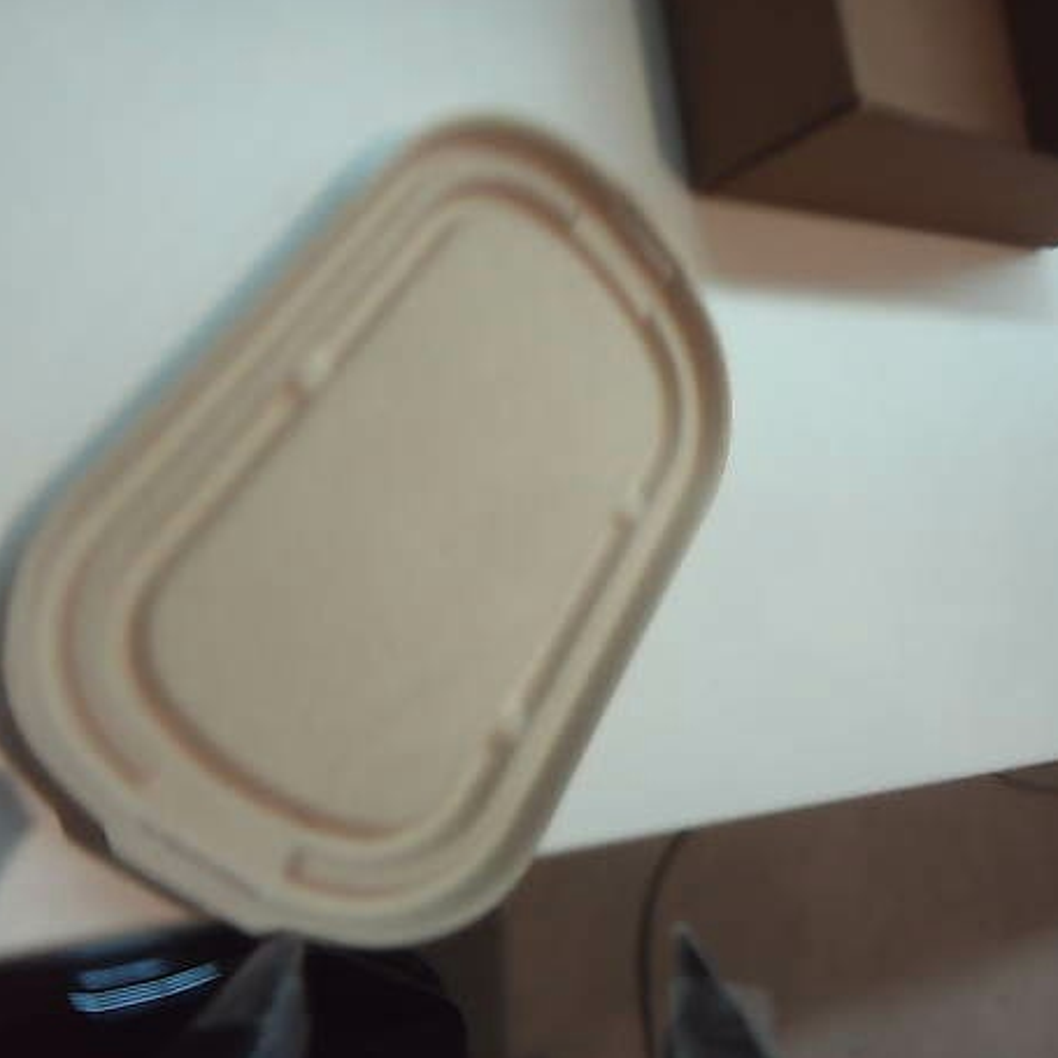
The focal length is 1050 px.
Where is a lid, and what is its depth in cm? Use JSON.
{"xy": [324, 624], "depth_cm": 22.8}
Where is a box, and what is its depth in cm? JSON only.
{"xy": [1005, 117], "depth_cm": 44.8}
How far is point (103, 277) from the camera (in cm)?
21.7
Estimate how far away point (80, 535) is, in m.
0.202
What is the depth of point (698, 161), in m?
0.325
